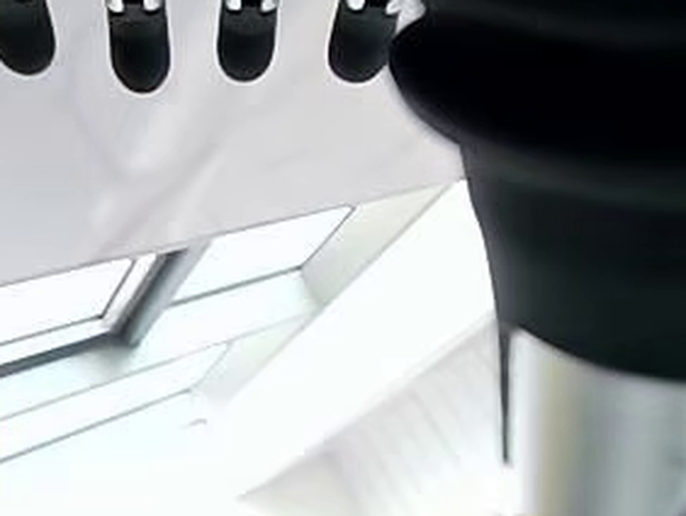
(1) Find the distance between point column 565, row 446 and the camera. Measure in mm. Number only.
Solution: 70
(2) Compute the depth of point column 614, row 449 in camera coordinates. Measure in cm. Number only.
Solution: 6.7
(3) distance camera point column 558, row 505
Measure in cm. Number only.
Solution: 7.4
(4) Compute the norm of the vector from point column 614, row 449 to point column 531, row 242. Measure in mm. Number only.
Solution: 19
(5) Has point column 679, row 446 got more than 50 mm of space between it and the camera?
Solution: Yes
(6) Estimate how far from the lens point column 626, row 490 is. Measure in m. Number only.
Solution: 0.070
